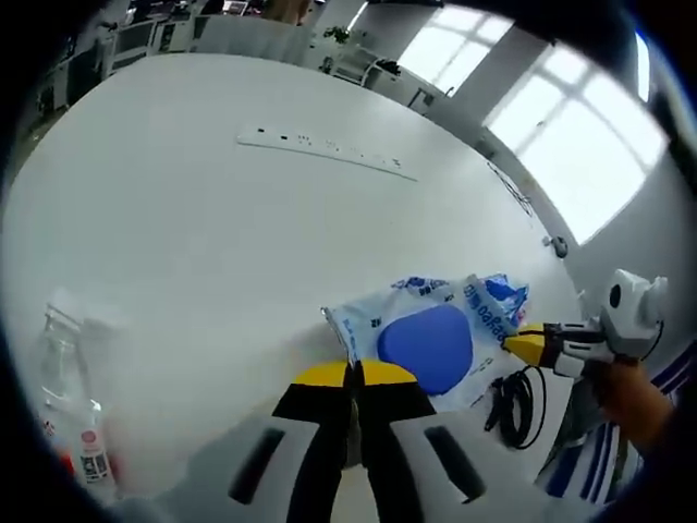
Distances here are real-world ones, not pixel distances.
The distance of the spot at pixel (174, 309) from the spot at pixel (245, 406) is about 7.4 cm.
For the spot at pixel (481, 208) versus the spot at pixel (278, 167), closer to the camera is the spot at pixel (278, 167).
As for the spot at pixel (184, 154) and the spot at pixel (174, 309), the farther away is the spot at pixel (184, 154).
